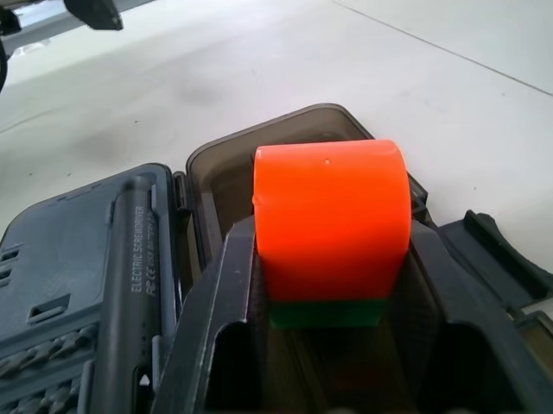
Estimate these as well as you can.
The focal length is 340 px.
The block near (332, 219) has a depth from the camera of 0.07 meters.
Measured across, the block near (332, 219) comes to 0.03 meters.
